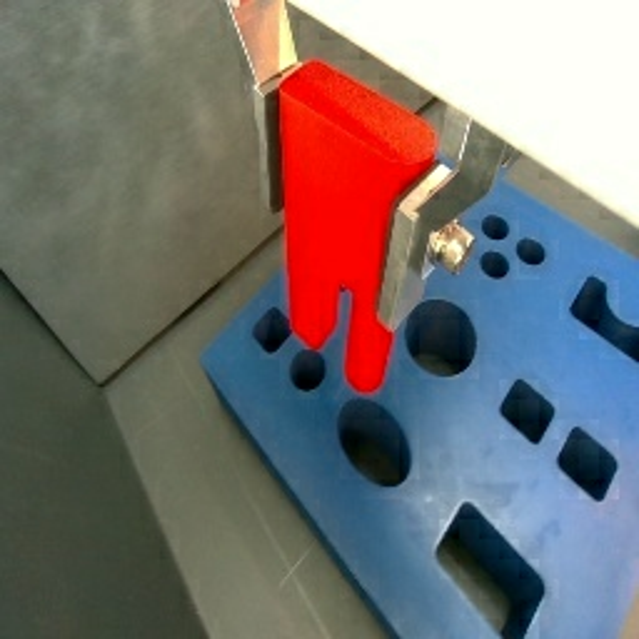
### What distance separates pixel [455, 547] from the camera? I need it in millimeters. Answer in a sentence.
Along the camera's viewing axis, pixel [455, 547] is 232 millimeters out.

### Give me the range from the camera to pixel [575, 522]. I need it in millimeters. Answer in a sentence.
In camera coordinates, pixel [575, 522] has a depth of 186 millimeters.

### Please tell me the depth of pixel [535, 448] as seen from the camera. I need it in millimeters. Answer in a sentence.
In camera coordinates, pixel [535, 448] has a depth of 203 millimeters.

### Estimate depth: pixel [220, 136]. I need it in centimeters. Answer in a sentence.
The distance from the camera to pixel [220, 136] is 33.0 centimeters.

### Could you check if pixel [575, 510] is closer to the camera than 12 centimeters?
Nope.

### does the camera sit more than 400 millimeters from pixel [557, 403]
Nope.

